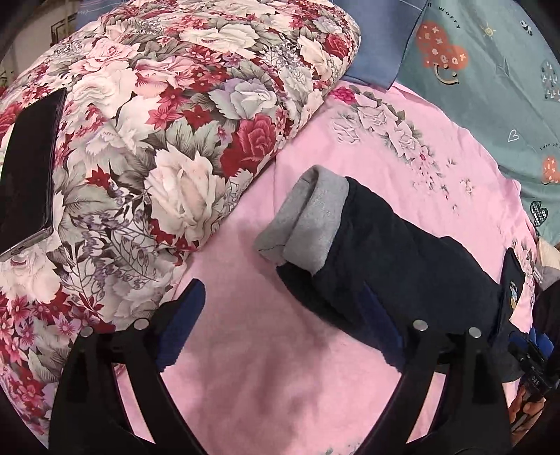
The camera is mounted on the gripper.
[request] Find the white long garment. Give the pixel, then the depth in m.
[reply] I don't see a white long garment.
[request] Find a pink sheet and give the pixel.
[reply] <280, 368>
